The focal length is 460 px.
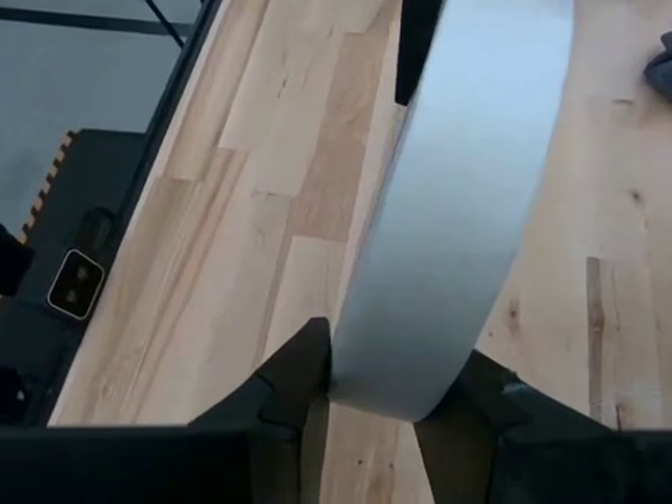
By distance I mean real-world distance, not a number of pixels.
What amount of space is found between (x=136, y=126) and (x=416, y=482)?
158.4cm

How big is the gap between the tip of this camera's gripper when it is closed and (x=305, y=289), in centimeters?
23.8

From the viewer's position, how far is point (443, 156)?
0.061 m

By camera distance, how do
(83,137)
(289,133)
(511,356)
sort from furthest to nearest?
(83,137) > (289,133) > (511,356)

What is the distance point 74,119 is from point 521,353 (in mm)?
1745

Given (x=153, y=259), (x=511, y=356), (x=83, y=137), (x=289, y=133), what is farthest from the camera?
(x=83, y=137)

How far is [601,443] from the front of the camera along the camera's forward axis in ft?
0.140

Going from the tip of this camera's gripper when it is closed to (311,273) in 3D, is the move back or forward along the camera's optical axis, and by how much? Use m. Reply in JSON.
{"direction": "forward", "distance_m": 0.241}

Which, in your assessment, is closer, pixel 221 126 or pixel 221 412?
pixel 221 412

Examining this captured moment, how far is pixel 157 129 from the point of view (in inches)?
16.50

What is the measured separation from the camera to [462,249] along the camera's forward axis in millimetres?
62

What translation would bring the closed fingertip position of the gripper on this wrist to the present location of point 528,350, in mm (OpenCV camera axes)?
(126, 49, 207)

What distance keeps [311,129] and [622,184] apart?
0.260 meters

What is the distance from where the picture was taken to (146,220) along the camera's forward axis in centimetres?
37.9

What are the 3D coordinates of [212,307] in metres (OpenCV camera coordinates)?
(-0.095, 0.042, 0.344)

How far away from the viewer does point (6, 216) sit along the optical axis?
1437 millimetres

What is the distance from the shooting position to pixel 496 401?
0.066 meters

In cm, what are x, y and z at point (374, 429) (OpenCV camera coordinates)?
(2.5, 11.8, 30.2)

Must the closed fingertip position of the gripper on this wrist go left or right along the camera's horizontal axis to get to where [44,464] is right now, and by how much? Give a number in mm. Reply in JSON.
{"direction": "left", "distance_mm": 30}

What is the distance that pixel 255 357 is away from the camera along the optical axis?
1.068 feet

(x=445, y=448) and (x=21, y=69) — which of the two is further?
(x=21, y=69)

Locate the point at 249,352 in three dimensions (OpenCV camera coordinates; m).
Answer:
(-0.063, 0.073, 0.328)

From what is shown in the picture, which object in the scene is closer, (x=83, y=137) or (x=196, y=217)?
(x=196, y=217)

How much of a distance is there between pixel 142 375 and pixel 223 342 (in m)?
0.063

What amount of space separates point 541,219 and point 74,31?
2.053 m

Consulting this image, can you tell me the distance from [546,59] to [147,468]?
0.217 feet

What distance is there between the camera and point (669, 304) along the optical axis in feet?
1.064
